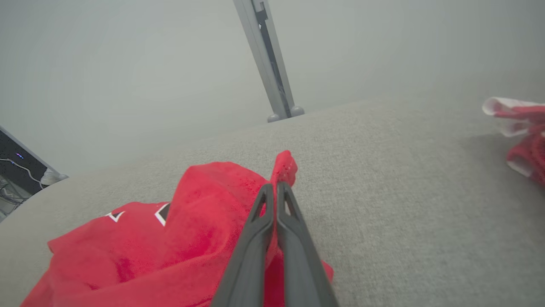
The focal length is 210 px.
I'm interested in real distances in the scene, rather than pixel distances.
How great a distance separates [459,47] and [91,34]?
913mm

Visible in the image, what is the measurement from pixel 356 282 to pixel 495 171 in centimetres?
14.4

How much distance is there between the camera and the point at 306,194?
19.6cm

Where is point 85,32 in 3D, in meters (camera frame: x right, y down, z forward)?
(-0.476, -0.353, 0.513)

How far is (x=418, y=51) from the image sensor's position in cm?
49.8

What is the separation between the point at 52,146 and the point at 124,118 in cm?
38.5

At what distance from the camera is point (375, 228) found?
6.04 inches

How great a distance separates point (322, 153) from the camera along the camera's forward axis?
9.25 inches

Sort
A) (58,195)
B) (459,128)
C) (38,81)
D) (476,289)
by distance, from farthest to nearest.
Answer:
(38,81) > (58,195) > (459,128) > (476,289)

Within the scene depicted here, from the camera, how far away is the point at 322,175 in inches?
8.21

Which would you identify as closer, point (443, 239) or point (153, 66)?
point (443, 239)

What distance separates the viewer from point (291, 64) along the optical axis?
549 mm

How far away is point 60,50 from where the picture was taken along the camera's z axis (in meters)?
0.55

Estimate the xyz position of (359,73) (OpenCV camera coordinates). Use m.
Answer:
(0.230, -0.256, 0.548)

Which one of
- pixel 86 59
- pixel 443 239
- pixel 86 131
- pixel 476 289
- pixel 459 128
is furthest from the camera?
pixel 86 131

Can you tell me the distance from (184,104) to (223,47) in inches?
8.48

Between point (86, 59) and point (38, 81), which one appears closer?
point (86, 59)

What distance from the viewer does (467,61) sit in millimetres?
500

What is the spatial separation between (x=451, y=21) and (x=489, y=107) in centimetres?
47.1

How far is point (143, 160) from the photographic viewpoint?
1.270ft

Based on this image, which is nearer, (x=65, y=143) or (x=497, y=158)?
(x=497, y=158)

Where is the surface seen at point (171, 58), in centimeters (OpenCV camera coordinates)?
(-26.4, -29.6, 54.9)
